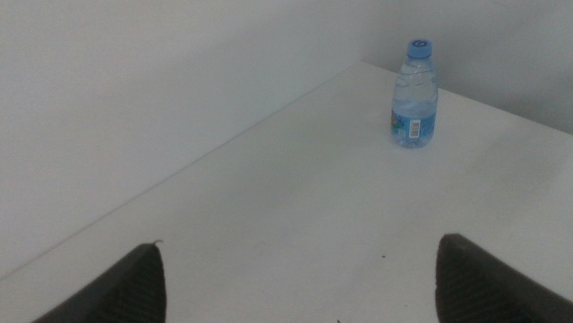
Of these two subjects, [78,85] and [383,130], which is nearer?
[78,85]

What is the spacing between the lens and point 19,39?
1.608 feet

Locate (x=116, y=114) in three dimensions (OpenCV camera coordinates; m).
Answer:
(-0.232, -0.065, 0.613)

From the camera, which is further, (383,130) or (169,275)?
(383,130)

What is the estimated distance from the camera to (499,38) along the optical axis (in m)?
0.83

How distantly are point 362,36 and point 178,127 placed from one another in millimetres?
424

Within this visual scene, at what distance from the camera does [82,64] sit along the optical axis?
1.809ft

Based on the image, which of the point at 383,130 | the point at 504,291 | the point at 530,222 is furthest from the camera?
the point at 383,130

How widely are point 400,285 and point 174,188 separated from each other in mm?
373

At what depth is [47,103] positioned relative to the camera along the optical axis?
54.5 cm

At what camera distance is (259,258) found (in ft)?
1.87

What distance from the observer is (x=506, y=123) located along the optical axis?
27.01 inches

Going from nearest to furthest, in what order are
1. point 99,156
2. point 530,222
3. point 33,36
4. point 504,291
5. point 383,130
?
point 504,291
point 33,36
point 530,222
point 99,156
point 383,130

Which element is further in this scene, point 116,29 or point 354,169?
point 354,169

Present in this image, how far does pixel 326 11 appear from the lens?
795 mm

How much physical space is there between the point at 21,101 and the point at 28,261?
235 millimetres

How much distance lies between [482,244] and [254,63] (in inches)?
17.21

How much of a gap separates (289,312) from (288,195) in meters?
0.18

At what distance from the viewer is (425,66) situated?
607mm

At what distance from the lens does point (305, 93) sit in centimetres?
85.2

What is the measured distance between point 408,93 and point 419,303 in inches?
11.25

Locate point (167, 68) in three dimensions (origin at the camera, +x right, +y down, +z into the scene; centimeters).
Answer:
(-16.9, -13.2, 63.4)

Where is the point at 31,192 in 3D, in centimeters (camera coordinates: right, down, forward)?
(-32.9, 3.9, 58.1)
